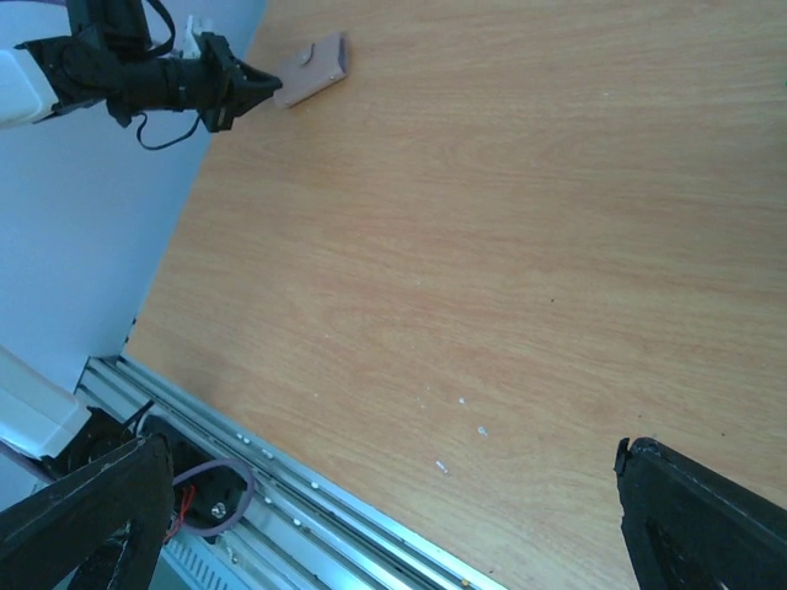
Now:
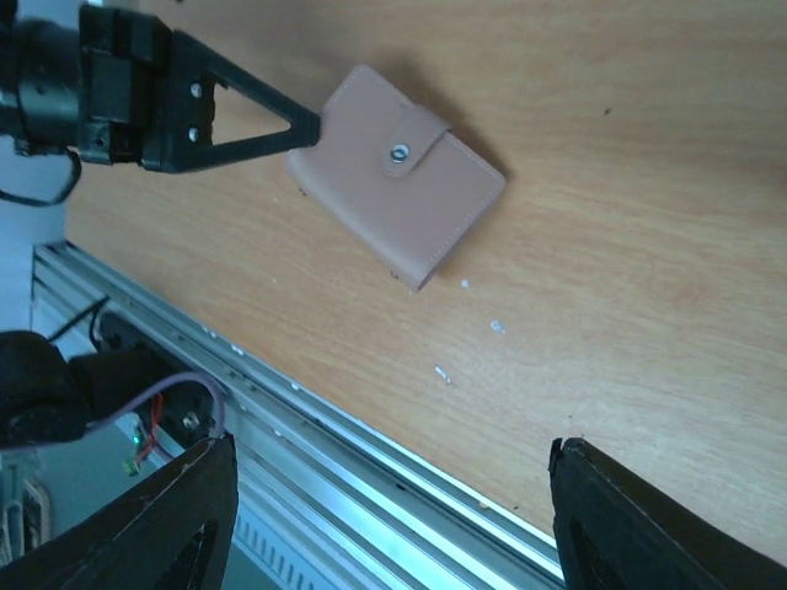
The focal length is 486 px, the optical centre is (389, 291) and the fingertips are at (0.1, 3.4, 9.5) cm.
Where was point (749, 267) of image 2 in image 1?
[633, 394]
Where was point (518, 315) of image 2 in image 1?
[496, 423]
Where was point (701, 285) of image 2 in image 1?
[608, 405]
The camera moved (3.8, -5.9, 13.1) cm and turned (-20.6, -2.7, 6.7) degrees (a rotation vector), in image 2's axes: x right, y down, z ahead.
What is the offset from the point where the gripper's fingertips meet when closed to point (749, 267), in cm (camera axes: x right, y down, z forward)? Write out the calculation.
Same point in image 1: (633, 394)
Lens distortion: small
Corrected for the turn = (633, 394) rotated by (20.6, 2.7, -6.7) degrees = (663, 186)
Parallax in x = 663 - 749 = -86 px
Pixels from centre = 663 - 389 = 274 px
Depth = (focal length · move right - pixels from centre · move ahead) / parallax = (486 · 3.8 - 274 · 13.1) / (-86) = (1846.8 - 3589.4) / (-86) = -1742.6 / (-86) = 20.3 cm
Right of the camera ≈ 15.3 cm
Down from the camera ≈ -1.0 cm
From the fingertips = (right, down, depth) - fingertips = (15.3, -1.0, 20.3) - (0.1, 3.4, 9.5) = (15.2, -4.4, 10.8) cm
Is that point where the fingertips would close? no
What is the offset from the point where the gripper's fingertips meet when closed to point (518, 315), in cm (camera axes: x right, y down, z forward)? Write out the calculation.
Same point in image 1: (496, 423)
Lens distortion: small
Corrected for the turn = (496, 423) rotated by (20.6, 2.7, -6.7) degrees = (522, 231)
Parallax in y = 231 - 315 = -84 px
Pixels from centre = 231 - 291 = -60 px
Depth = (focal length · move down - pixels from centre · move ahead) / parallax = (486 · (-5.9) - (-60) · 13.1) / (-84) = (-2867.4 - (-786)) / (-84) = -2081.4 / (-84) = 24.8 cm
Right of the camera = (x - centre x) · depth / focal length = (518 - 389) · 24.8 / 486 = 6.6 cm
Down from the camera = (y - centre y) · depth / focal length = (315 - 291) · 24.8 / 486 = 1.2 cm
From the fingertips = (right, down, depth) - fingertips = (6.6, 1.2, 24.8) - (0.1, 3.4, 9.5) = (6.5, -2.2, 15.3) cm
Is that point where the fingertips would close? no
